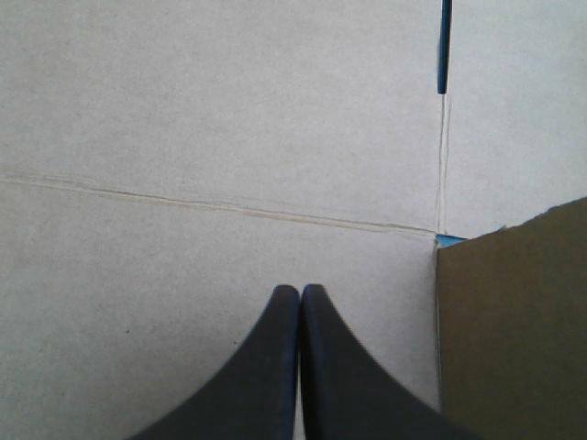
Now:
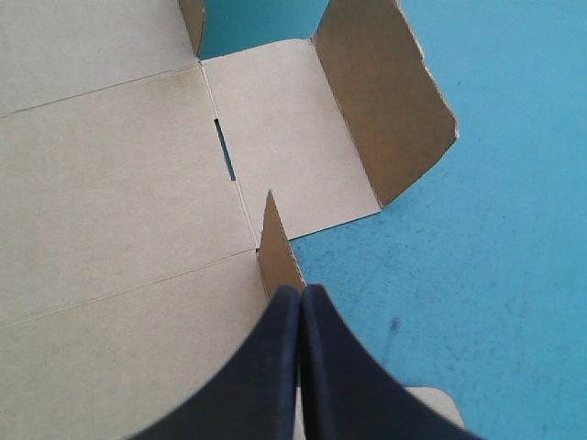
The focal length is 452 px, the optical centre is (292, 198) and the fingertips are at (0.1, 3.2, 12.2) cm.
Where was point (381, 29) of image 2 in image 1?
out of view
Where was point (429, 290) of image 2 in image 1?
out of view
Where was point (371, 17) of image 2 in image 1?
out of view
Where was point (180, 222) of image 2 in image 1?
[323, 124]
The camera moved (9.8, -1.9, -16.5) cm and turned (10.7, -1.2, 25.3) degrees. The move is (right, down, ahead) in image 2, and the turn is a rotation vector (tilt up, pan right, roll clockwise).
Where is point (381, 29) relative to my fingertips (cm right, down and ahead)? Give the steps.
In image 1: out of view, so can't triangulate
Depth ≈ 31.3 cm
Right of the camera = (x - centre x) × depth / focal length = (381 - 292) × 31.3 / 452 = 6.2 cm
Down from the camera = (y - centre y) × depth / focal length = (29 - 198) × 31.3 / 452 = -11.7 cm
Offset = (right, down, depth) - fingertips = (6.2, -11.7, 31.3) - (0.1, 3.2, 12.2) = (6.1, -14.9, 19.1) cm
Would closing now pinch that exact spot? no
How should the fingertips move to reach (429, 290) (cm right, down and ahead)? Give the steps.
In image 1: out of view, so can't triangulate
Depth ≈ 33.2 cm
Right of the camera = (x - centre x) × depth / focal length = (429 - 292) × 33.2 / 452 = 10.1 cm
Down from the camera = (y - centre y) × depth / focal length = (290 - 198) × 33.2 / 452 = 6.8 cm
Offset = (right, down, depth) - fingertips = (10.1, 6.8, 33.2) - (0.1, 3.2, 12.2) = (10.0, 3.6, 21.0) cm
Would closing now pinch that exact spot? no
